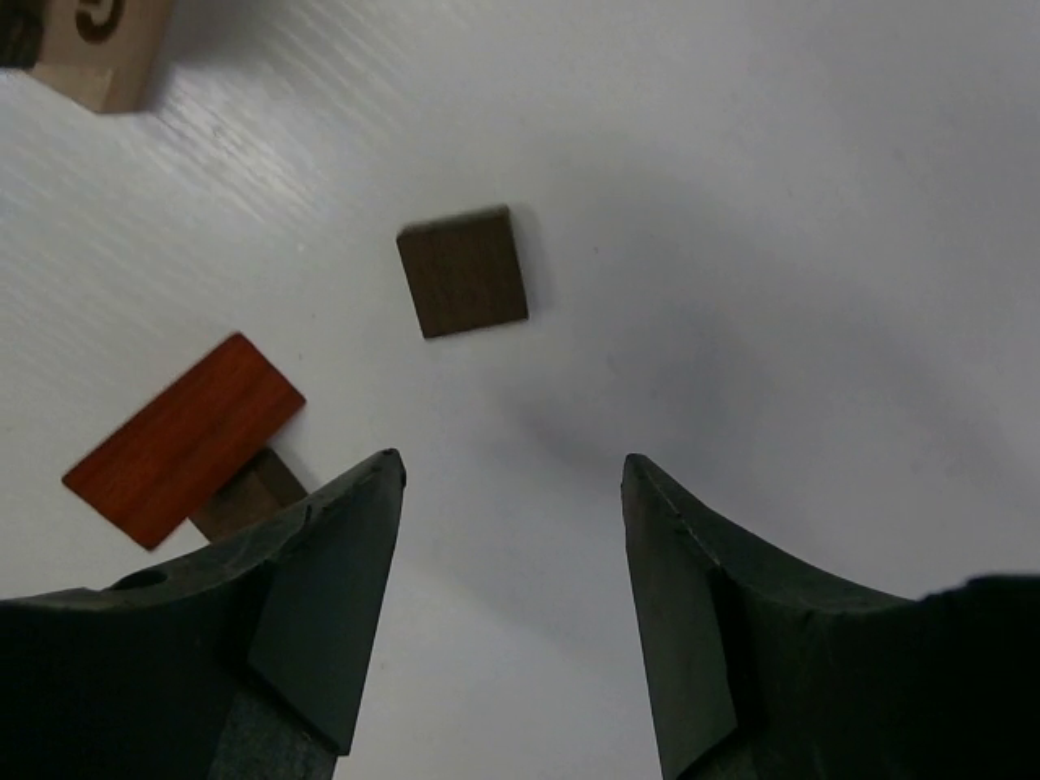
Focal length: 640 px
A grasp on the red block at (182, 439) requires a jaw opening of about 3 centimeters.
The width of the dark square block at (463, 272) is 3 centimeters.
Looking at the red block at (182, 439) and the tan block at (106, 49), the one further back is the red block.
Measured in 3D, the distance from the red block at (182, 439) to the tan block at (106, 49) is 10 centimeters.
